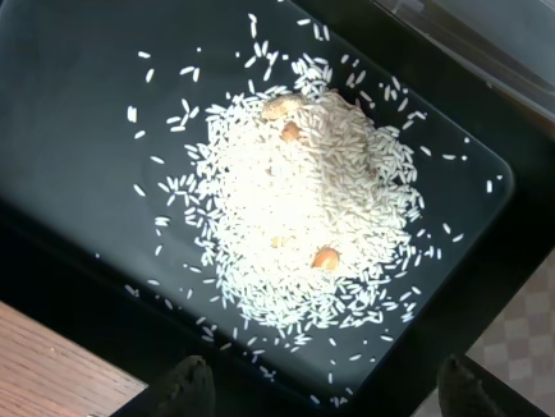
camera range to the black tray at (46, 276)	20.1 centimeters
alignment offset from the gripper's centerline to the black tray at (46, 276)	13.4 centimeters to the left; 3.7 centimeters down
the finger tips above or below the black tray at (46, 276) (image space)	below
